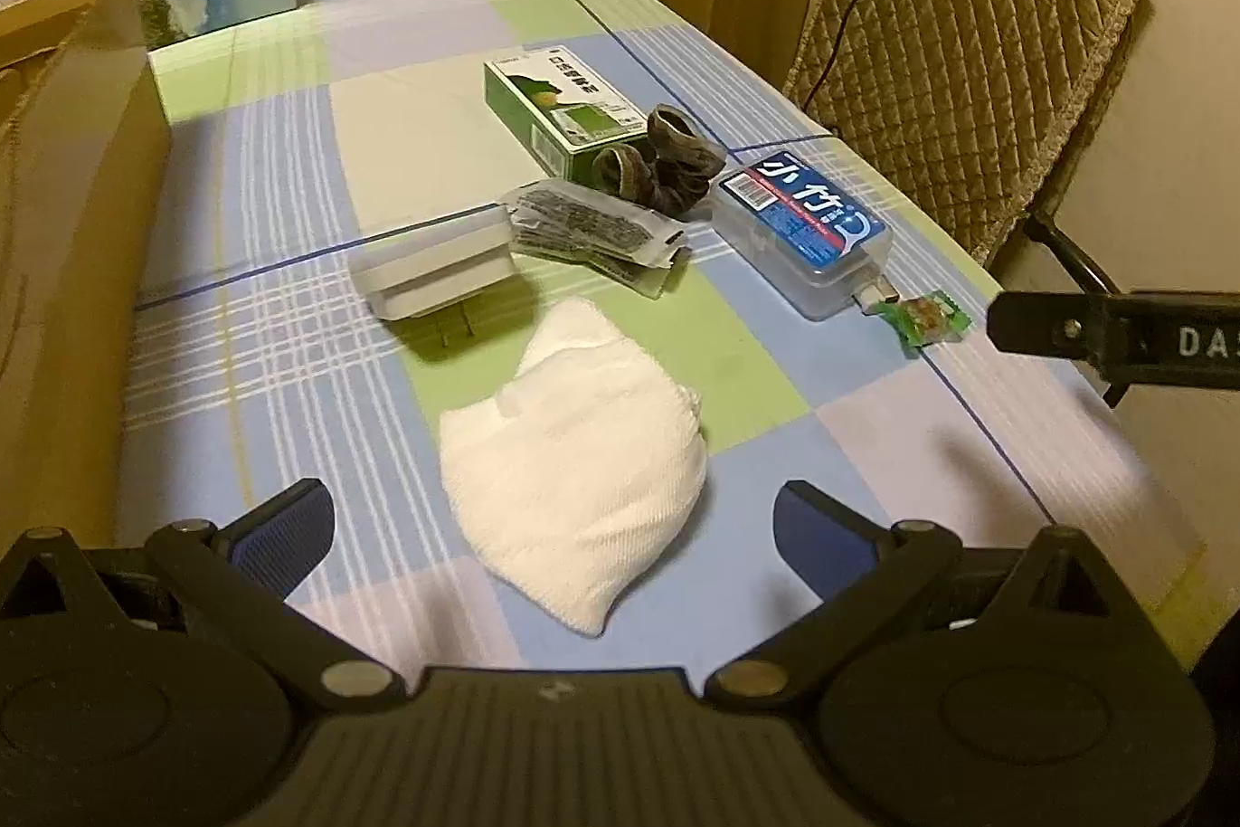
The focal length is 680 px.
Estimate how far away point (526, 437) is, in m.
0.220
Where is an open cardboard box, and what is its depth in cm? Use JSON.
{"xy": [2, 253], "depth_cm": 16.4}
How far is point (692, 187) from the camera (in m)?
0.336
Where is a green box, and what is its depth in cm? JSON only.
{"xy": [560, 113], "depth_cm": 36.0}
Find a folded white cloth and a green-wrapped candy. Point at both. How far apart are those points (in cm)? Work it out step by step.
Folded white cloth: pixel (567, 481), depth: about 21.1 cm
Green-wrapped candy: pixel (924, 317), depth: about 29.3 cm
Offset in the image plane: about 18.3 cm
Depth offset = 29.3 - 21.1 = 8.2 cm
Straight-line distance = sqrt(offset in the image plane^2 + depth offset^2) = sqrt(18.3^2 + 8.2^2) = 20.1 cm
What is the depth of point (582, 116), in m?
0.358
